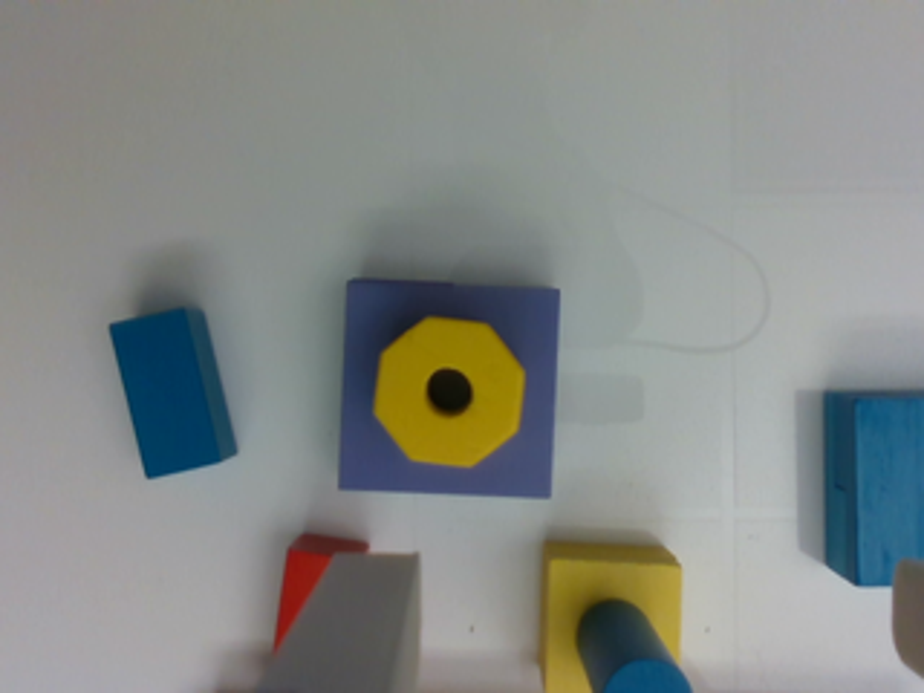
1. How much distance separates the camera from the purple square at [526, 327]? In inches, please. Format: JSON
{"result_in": 13.0}
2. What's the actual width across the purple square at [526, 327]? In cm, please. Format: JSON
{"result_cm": 7.9}
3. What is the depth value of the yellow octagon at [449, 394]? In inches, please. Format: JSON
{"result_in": 12.6}
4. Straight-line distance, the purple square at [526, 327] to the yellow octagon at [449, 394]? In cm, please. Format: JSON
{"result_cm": 3.9}
